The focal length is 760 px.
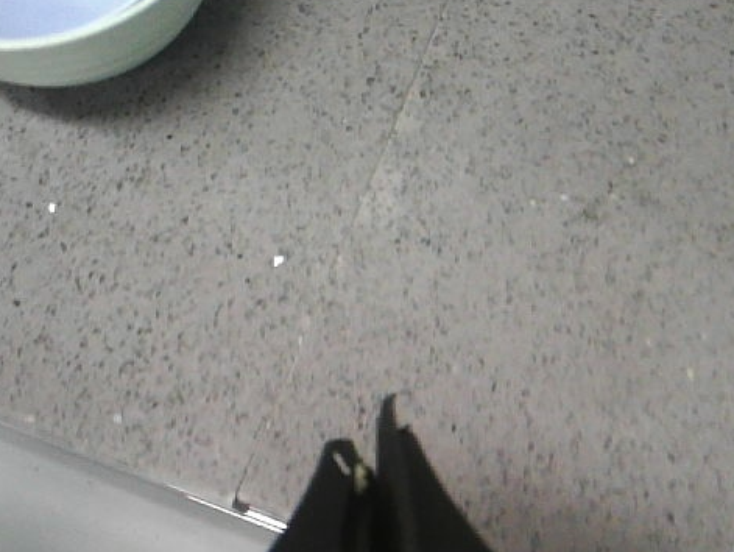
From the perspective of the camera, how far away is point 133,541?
115.3 cm

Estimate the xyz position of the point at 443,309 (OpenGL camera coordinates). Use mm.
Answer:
(27, -12, -270)

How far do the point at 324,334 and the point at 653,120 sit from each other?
0.505 feet

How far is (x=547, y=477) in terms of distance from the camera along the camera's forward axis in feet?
0.813

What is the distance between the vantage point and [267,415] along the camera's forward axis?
256 mm

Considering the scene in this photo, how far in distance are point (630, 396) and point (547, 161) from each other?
0.094 metres

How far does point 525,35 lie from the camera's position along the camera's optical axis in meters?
0.316

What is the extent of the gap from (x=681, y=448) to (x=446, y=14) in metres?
0.193

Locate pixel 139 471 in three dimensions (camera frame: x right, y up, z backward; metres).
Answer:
(-0.074, -0.064, -0.250)

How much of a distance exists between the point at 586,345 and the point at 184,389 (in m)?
0.139

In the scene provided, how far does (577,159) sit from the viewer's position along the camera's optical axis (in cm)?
29.4

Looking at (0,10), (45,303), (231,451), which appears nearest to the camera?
(231,451)

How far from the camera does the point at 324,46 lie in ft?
1.035

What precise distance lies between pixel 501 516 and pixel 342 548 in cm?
17.4

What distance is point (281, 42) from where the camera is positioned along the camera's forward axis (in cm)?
31.6

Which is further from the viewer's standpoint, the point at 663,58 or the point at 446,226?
the point at 663,58

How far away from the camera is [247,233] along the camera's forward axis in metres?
0.283

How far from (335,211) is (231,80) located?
0.239 ft

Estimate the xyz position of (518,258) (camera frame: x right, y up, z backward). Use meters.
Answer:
(0.055, 0.007, -0.278)

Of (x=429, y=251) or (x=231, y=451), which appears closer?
(x=231, y=451)

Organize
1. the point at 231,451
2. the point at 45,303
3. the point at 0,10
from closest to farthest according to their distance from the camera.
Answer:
the point at 231,451
the point at 45,303
the point at 0,10

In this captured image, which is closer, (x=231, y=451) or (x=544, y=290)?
(x=231, y=451)

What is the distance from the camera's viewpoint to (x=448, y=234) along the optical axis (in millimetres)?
282
